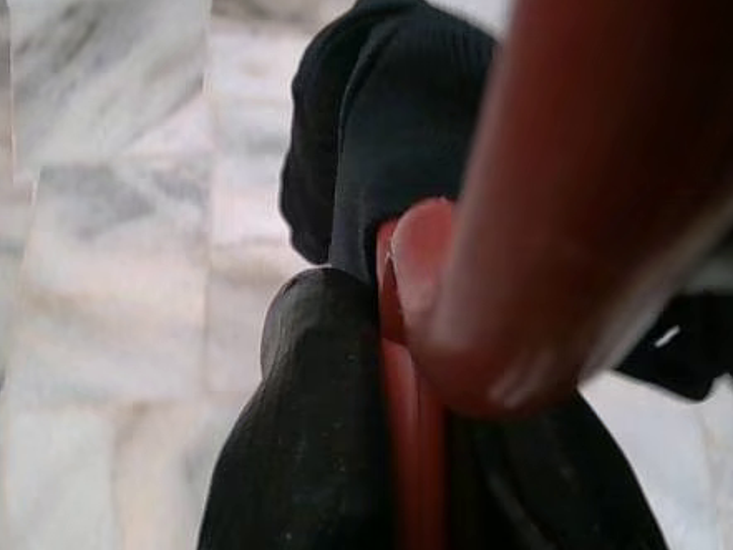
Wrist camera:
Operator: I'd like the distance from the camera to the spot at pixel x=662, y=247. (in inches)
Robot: 2.8
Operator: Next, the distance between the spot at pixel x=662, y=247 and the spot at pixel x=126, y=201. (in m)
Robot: 0.938
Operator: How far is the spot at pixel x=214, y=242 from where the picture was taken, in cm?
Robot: 89.9
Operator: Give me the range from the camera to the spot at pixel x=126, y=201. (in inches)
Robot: 36.6
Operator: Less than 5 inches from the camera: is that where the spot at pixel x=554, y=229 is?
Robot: Yes.
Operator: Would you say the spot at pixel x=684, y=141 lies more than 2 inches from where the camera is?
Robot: Yes.
